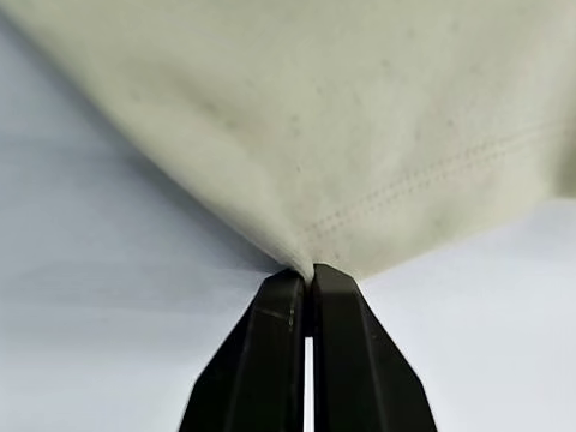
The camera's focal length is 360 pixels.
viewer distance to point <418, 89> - 9 cm
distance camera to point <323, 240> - 9 cm
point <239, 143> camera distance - 8 cm
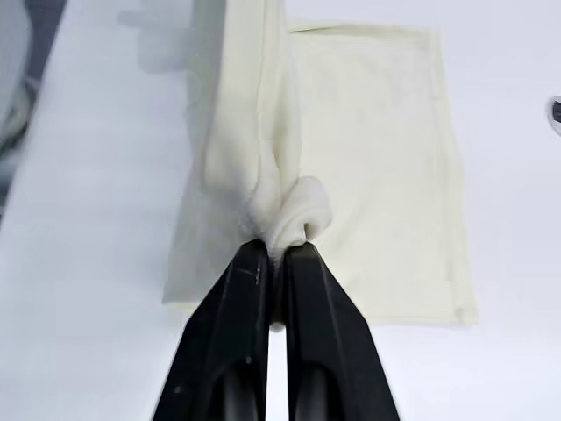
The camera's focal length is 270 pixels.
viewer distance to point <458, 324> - 24 cm
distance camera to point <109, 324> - 20 cm
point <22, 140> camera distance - 21 cm
